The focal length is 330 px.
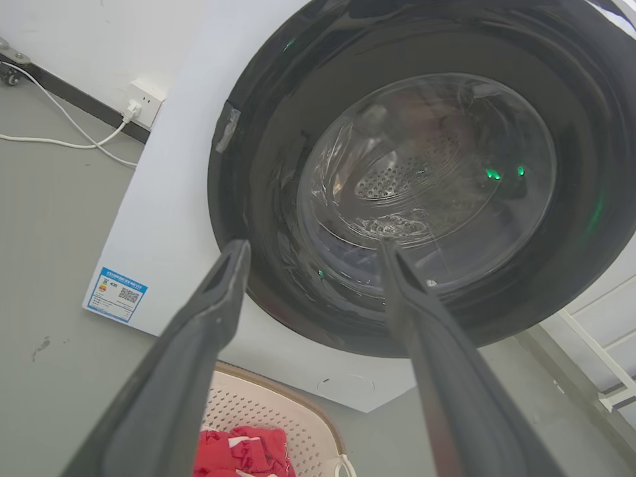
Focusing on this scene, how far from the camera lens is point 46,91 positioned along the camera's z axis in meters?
0.902

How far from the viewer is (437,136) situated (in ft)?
1.288

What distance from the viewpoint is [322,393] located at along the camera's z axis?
27.32 inches

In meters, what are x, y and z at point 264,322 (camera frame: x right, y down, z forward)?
(-0.091, 0.140, 0.547)

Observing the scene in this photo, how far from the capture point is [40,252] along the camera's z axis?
23.59 inches

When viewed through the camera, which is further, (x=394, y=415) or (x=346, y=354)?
(x=394, y=415)

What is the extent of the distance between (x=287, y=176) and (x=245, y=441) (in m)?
0.415

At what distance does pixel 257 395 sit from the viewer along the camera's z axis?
20.37 inches

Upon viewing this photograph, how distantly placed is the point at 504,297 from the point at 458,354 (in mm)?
454

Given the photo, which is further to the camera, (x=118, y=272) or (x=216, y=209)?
(x=118, y=272)

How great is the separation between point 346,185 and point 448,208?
0.154 meters

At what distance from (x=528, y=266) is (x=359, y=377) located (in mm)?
381

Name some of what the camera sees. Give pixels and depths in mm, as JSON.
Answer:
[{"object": "basket", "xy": [267, 391], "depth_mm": 512}]

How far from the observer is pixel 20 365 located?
0.468m

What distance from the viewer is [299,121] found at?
33.1 cm

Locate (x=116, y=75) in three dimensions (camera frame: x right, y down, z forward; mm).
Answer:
(-581, -470, 904)

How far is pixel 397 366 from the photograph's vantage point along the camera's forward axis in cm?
62.3

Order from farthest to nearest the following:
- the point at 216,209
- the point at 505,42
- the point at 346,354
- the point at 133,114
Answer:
1. the point at 133,114
2. the point at 346,354
3. the point at 216,209
4. the point at 505,42
